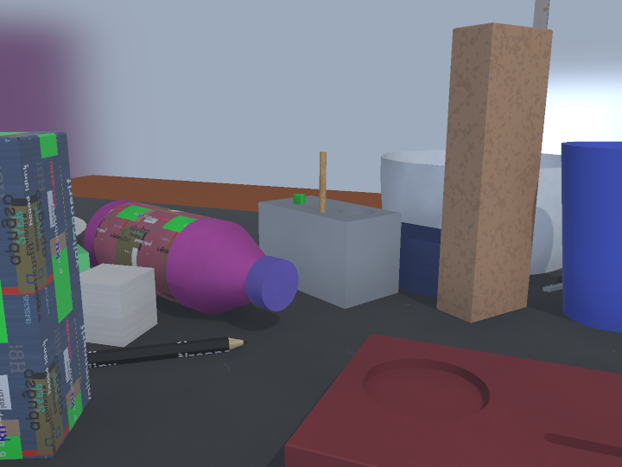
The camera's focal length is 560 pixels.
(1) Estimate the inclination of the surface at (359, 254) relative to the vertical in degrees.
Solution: 0 deg
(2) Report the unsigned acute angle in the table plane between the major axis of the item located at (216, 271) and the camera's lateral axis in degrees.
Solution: 41 deg
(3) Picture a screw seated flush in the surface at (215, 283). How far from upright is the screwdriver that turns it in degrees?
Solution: 88 deg
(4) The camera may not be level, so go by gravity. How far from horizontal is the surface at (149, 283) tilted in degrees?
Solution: 90 deg
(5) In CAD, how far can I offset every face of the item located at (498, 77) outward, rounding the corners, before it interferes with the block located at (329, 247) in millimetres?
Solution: 39 mm
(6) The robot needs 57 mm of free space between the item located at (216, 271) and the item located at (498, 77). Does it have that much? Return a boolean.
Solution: true
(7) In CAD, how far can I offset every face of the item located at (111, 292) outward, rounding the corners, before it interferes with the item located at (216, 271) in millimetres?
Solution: 8 mm
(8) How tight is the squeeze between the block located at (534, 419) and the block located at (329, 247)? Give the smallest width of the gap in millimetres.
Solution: 102 mm
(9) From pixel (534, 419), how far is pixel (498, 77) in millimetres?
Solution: 196 mm
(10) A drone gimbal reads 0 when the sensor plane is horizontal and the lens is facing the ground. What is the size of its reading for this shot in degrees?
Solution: 77 deg
